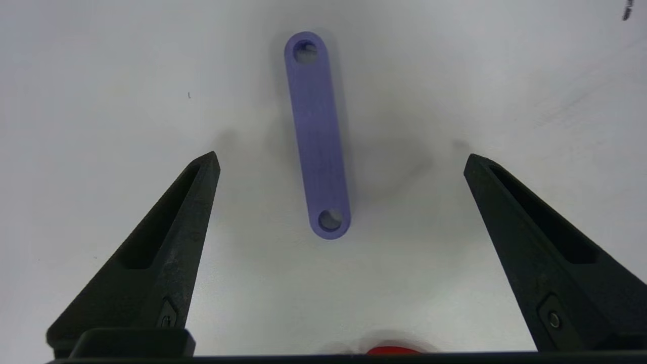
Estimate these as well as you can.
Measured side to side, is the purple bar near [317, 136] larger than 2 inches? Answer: No.
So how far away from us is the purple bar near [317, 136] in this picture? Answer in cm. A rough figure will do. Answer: 14 centimeters.
